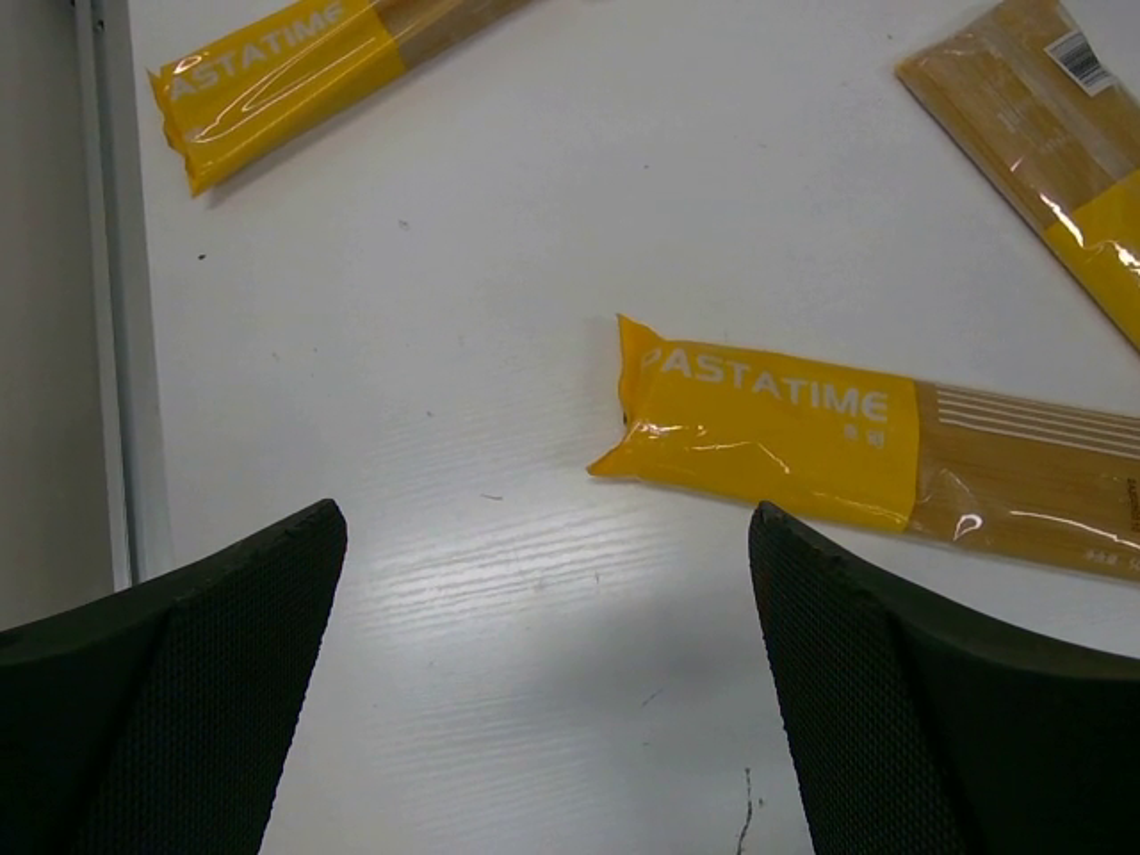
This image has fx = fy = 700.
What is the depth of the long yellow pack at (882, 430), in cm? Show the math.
True span ≈ 7.8 cm
Edges: (864, 526), (893, 376)
Span in pixels = √((893 − 864)² + (526 − 376)²) = 153 px
Distance from the camera = focal length × true span ÷ span in pixels = 700 × 7.8 ÷ 153 = 35.7 cm
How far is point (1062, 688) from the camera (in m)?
0.050
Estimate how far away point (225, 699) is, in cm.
10.1
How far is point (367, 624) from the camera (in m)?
0.355
